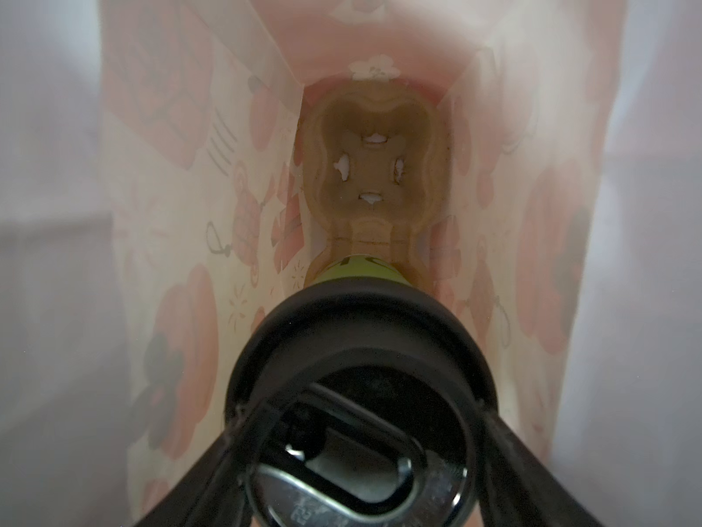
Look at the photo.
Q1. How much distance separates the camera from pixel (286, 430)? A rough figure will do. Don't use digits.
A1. eighty millimetres

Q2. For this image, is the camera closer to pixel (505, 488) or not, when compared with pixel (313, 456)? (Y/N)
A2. Y

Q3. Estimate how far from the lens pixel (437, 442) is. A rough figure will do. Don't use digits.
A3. eighty-one millimetres

